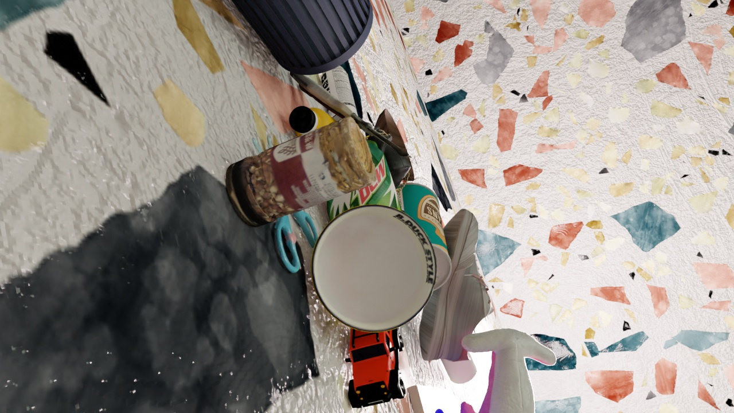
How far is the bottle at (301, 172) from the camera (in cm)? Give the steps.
Edges: (229, 199), (368, 145)
Real span across the line of sight ≈ 11.7 cm
Span in the image = sqrt((368 - 229)^2 + (199 - 145)^2) = 149 px
Focal length ≈ 530 px
Distance from the camera = focal length * real span / span in the image = 530 * 11.7 / 149 = 41.6 cm
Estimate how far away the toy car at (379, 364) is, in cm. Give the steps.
Edges: (375, 332), (375, 405)
Real span across the line of sight ≈ 7.1 cm
Span in the image = 405 - 332 = 73 px
Distance from the camera = focal length * real span / span in the image = 530 * 7.1 / 73 = 51.5 cm
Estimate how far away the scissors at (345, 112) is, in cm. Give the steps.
Edges: (291, 73), (408, 157)
Real span across the line of sight ≈ 17.2 cm
Span in the image = sqrt((408 - 291)^2 + (157 - 73)^2) = 144 px
Distance from the camera = focal length * real span / span in the image = 530 * 17.2 / 144 = 63.3 cm
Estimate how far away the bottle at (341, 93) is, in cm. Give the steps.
Edges: (341, 66), (352, 112)
Real span across the line of sight ≈ 7.1 cm
Span in the image = sqrt((352 - 341)^2 + (112 - 66)^2) = 47 px
Distance from the camera = focal length * real span / span in the image = 530 * 7.1 / 47 = 80.1 cm
